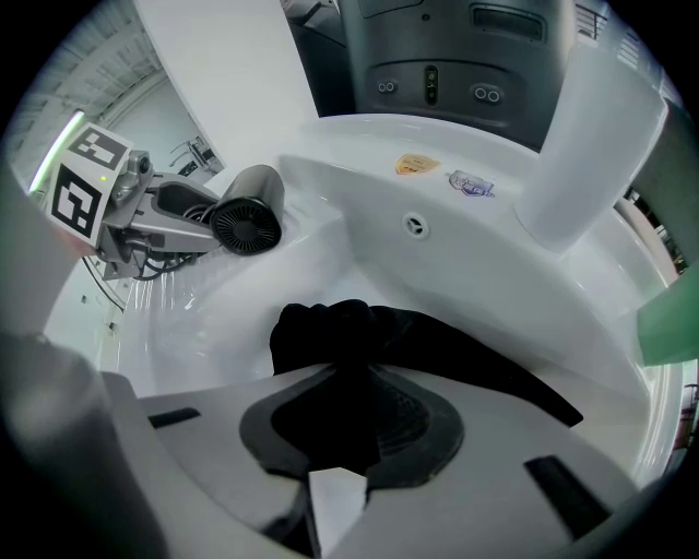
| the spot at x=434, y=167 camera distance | 13 cm |
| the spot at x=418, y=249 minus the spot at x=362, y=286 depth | -9 cm |
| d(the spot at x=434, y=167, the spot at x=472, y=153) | 4 cm |
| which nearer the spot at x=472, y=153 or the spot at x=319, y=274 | the spot at x=472, y=153 |
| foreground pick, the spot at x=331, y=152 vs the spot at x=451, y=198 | the spot at x=451, y=198 |
